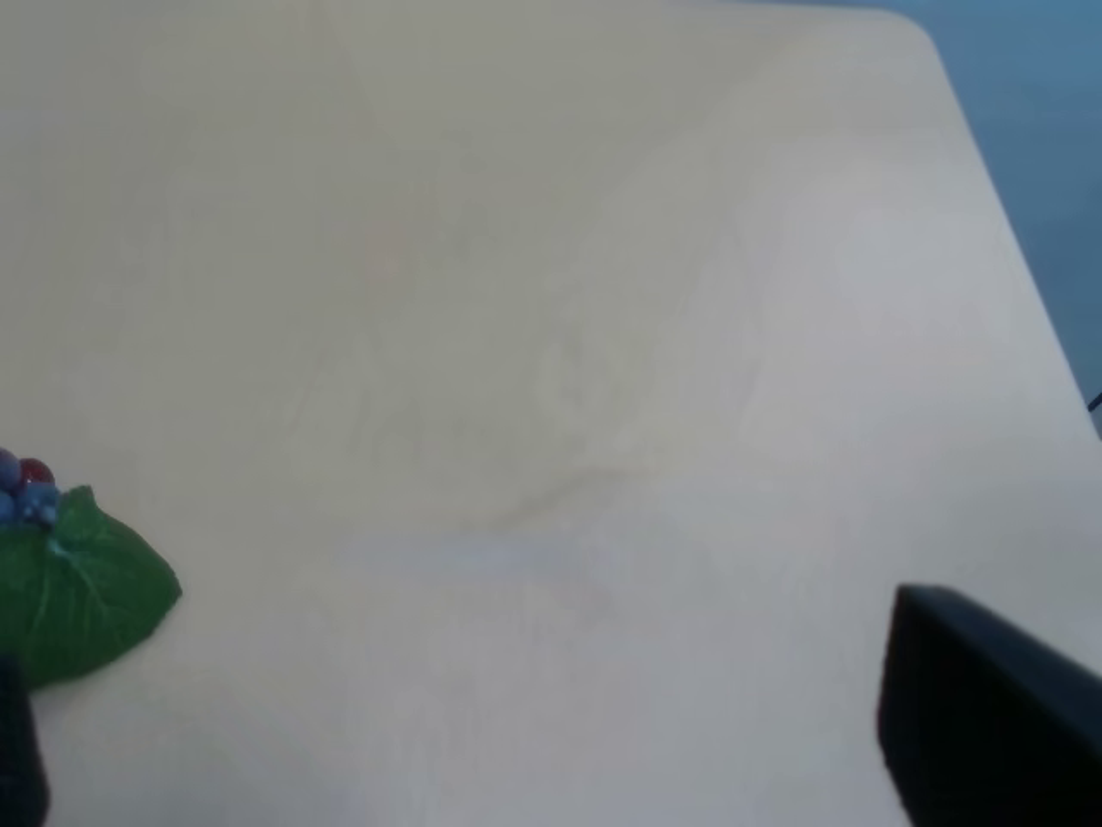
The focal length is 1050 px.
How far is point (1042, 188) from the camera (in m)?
0.78
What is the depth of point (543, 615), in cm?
39.3
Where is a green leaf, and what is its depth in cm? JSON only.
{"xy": [78, 586], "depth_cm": 35.3}
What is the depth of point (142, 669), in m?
0.37
